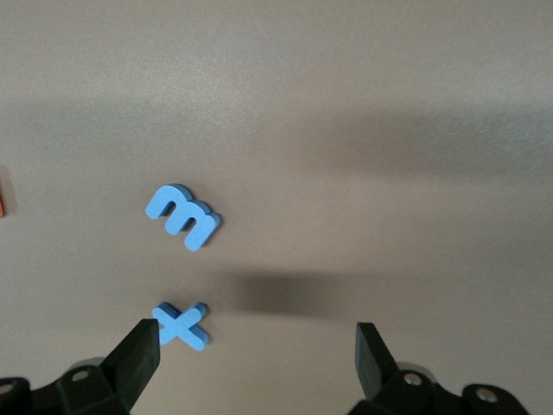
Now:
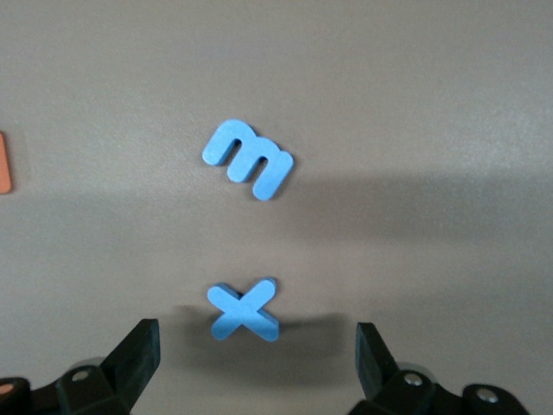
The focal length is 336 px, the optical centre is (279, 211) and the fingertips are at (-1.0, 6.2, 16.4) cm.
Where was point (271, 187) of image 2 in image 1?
[199, 241]
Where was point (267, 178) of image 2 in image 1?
[195, 235]
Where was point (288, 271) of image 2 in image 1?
[215, 299]
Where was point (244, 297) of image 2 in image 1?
[179, 317]
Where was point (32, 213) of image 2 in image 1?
[21, 234]
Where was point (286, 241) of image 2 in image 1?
[213, 279]
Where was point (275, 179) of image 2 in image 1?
[201, 236]
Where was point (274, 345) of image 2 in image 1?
[201, 353]
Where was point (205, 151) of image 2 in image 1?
[147, 208]
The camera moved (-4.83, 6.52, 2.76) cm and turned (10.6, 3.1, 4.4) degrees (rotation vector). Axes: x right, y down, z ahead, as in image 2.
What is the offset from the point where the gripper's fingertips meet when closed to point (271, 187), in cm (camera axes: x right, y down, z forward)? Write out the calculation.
Same point in image 1: (199, 241)
Lens distortion: small
Without the rotation = (199, 241) rotated by (-10.6, -3.1, -4.4) degrees = (181, 314)
Shift in y = 314 − 187 = 127 px
Pixels from centre = 314 − 211 = 103 px
Depth = (focal length × move down − pixels from centre × move ahead) / shift = (336 × 6.52 − 103 × 2.76) / 127 = (2190.72 − 284.28) / 127 = 1906.44 / 127 = 15.0 cm
Right of the camera = (x − centre x) × depth / focal length = (271 − 279) × 15.0 / 336 = -0.4 cm
Down from the camera = (y − centre y) × depth / focal length = (187 − 211) × 15.0 / 336 = -1.1 cm
From the fingertips = (right, down, depth) − fingertips = (-0.4, -1.1, 15.0) − (-1.0, 6.2, 16.4) = (0.6, -7.3, -1.4) cm
If I closed now, would that point be between the fingertips? no
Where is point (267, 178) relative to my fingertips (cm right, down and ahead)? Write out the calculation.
Same point in image 1: (195, 235)
Lens distortion: small
Without the rotation = (195, 235) rotated by (-10.6, -3.1, -4.4) degrees = (177, 307)
Shift in y = 307 − 178 = 129 px
Pixels from centre = 307 − 211 = 96 px
Depth = (focal length × move down − pixels from centre × move ahead) / shift = (336 × 6.52 − 96 × 2.76) / 129 = (2190.72 − 264.96) / 129 = 1925.76 / 129 = 14.9 cm
Right of the camera = (x − centre x) × depth / focal length = (267 − 279) × 14.9 / 336 = -0.5 cm
Down from the camera = (y − centre y) × depth / focal length = (178 − 211) × 14.9 / 336 = -1.5 cm
From the fingertips = (right, down, depth) − fingertips = (-0.5, -1.5, 14.9) − (-1.0, 6.2, 16.4) = (0.5, -7.7, -1.5) cm
If I closed now, would that point be between the fingertips? no
